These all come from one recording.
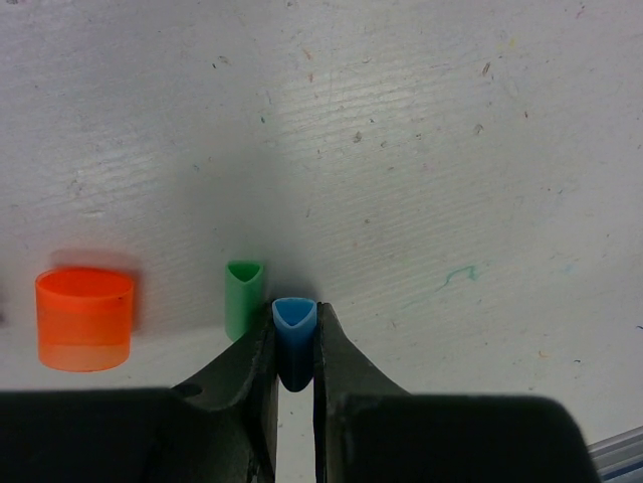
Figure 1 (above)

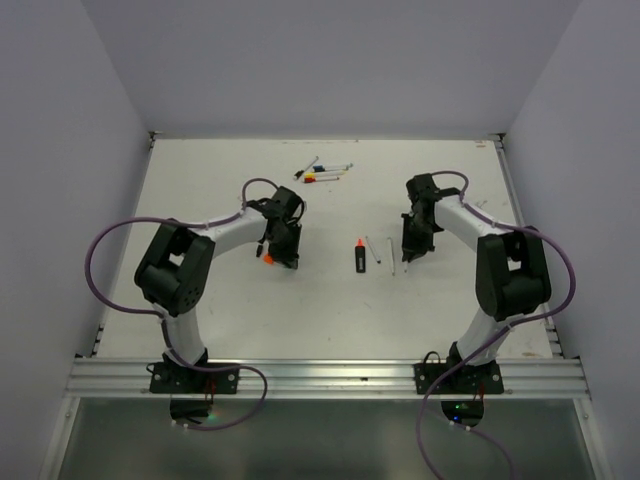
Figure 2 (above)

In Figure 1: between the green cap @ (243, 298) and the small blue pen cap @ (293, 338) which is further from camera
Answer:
The green cap
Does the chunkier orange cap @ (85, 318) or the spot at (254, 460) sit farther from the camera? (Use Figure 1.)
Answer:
The chunkier orange cap @ (85, 318)
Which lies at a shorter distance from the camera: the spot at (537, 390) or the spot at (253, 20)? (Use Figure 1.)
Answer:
The spot at (253, 20)
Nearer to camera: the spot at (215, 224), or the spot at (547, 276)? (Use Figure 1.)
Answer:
The spot at (215, 224)
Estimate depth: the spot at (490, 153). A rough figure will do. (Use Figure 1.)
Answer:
0.14 m
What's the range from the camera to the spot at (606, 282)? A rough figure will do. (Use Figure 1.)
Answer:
0.19 m
